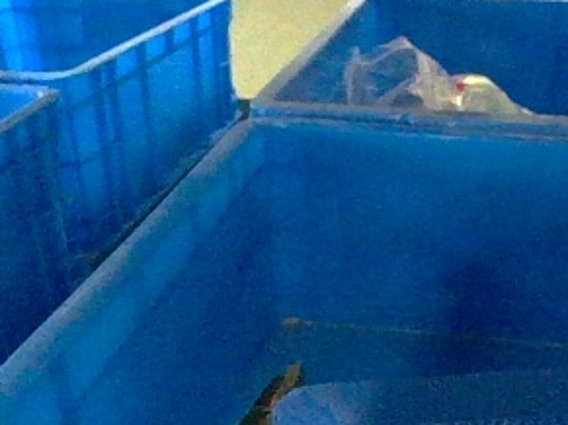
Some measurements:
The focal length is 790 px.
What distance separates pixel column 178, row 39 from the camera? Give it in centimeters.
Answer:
Its depth is about 85.7 cm.
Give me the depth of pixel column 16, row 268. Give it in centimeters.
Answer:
56.8 cm, roughly.
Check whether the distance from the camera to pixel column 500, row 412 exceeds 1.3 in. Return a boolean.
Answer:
True
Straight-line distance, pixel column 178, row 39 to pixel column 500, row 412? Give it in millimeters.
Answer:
Roughly 824 mm.
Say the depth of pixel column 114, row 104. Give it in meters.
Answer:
Its depth is about 0.729 m.
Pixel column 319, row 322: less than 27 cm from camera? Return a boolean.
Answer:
False
